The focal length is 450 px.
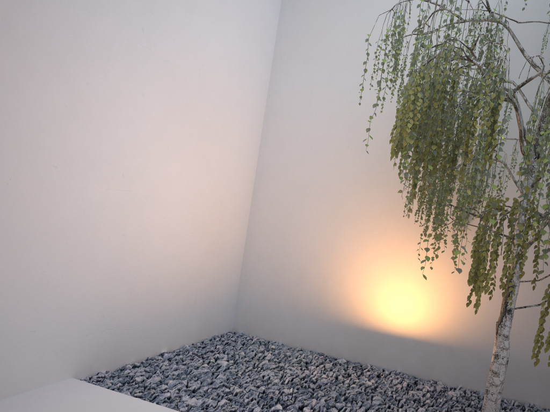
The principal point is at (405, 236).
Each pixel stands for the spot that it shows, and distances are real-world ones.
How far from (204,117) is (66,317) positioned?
1586mm

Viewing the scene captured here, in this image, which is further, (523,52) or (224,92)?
(224,92)

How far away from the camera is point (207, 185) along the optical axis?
3451mm

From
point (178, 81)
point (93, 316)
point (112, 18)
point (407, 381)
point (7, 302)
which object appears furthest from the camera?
point (407, 381)

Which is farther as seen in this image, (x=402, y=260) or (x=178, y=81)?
(x=402, y=260)

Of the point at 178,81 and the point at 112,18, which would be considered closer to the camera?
the point at 112,18

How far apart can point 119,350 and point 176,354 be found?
0.46 m

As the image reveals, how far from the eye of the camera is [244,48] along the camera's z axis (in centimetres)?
359

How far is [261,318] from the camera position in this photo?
3.99m

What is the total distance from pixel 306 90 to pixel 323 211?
105cm

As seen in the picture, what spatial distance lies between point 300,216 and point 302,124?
80cm

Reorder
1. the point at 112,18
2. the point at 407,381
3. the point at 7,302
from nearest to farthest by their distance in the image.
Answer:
the point at 7,302, the point at 112,18, the point at 407,381

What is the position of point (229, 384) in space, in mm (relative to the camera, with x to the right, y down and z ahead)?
(-1122, 976, 2977)

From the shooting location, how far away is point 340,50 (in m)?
3.79

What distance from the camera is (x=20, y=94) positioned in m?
2.15

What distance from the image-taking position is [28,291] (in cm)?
233

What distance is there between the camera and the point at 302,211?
3882mm

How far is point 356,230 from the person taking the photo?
3745 mm

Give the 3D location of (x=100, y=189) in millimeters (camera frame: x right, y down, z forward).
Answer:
(-1754, -272, 2619)

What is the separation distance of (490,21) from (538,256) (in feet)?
5.40

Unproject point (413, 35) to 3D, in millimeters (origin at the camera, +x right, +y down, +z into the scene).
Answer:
(63, -1609, 3614)

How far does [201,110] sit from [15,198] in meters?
1.36

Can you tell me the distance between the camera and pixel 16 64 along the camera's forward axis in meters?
2.11
